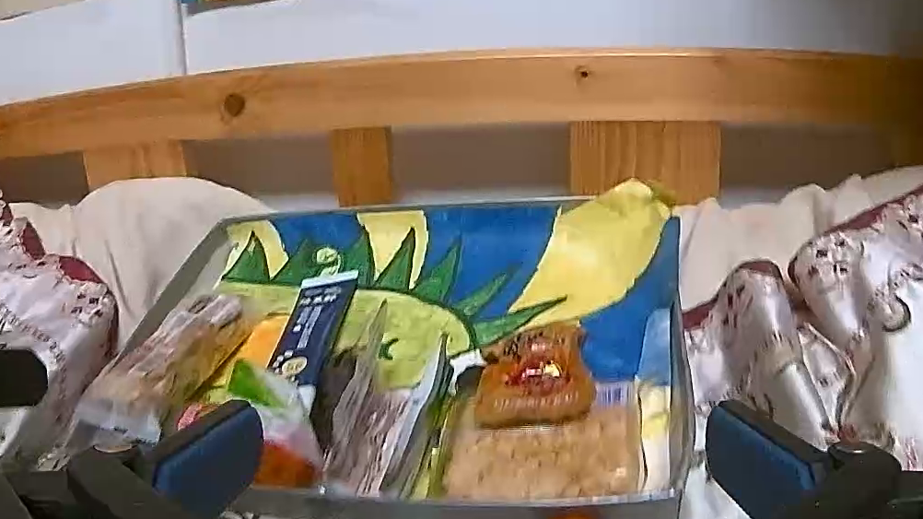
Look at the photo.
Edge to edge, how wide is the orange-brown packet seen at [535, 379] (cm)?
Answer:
around 6cm
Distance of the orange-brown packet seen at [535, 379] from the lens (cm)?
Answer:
around 36cm
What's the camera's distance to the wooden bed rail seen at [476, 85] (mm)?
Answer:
around 515mm
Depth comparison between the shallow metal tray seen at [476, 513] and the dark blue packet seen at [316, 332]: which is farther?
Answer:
the dark blue packet
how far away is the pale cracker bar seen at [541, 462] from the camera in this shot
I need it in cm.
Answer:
around 32cm
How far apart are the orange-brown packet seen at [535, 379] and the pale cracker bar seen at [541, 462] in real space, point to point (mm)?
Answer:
around 53mm
